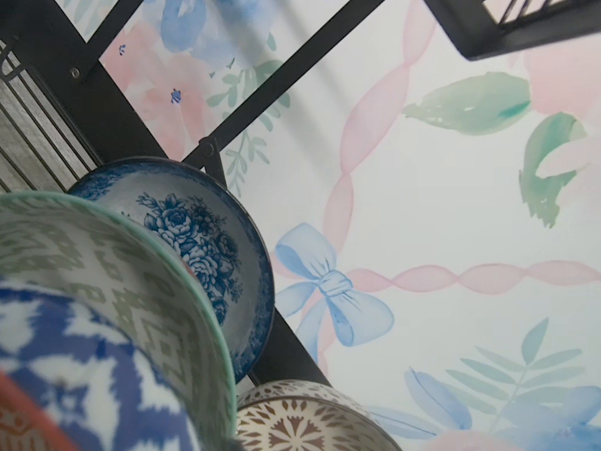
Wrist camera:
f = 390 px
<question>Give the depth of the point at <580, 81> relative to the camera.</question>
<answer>around 36.7 centimeters</answer>
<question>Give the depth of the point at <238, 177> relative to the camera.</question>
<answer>around 39.7 centimeters</answer>
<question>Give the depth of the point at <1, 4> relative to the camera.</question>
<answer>around 22.2 centimeters</answer>
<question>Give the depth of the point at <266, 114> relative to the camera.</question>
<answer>around 37.9 centimeters</answer>
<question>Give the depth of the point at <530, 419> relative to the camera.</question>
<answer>around 46.4 centimeters</answer>
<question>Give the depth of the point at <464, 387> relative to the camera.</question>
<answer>around 45.7 centimeters</answer>
